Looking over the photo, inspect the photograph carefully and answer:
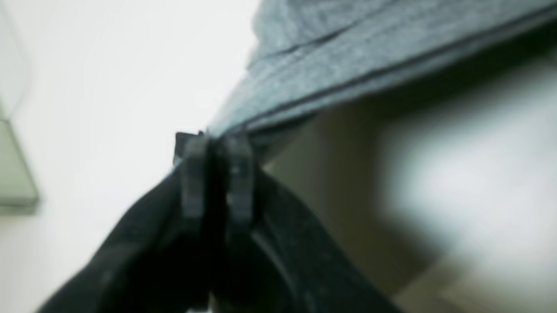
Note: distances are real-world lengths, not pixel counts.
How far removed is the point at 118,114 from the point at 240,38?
11.8 centimetres

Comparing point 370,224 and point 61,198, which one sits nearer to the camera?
point 370,224

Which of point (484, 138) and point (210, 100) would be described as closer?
point (484, 138)

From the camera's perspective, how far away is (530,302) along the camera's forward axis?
0.155 meters

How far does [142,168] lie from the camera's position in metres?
0.275

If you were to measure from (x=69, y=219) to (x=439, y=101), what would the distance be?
0.286 metres

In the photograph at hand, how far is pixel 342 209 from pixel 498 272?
0.063 metres

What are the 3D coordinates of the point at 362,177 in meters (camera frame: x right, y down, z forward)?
(0.036, 0.010, 0.183)

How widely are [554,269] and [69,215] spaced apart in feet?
1.045

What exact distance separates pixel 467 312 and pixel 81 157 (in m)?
0.286

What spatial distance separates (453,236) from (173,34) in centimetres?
20.9

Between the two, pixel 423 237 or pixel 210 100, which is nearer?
pixel 423 237

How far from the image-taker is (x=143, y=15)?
0.956ft

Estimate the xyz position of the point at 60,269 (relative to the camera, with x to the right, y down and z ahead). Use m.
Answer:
(-0.185, 0.096, 0.313)

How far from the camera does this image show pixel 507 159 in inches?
6.50

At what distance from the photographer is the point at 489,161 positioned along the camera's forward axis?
6.55 inches

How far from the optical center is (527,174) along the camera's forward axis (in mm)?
162

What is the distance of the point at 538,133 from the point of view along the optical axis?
0.530 feet

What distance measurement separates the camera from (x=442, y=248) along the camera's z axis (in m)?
0.167

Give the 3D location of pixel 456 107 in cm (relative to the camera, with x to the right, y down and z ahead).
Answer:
(6.8, -1.8, 17.1)

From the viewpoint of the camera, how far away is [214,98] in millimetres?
248
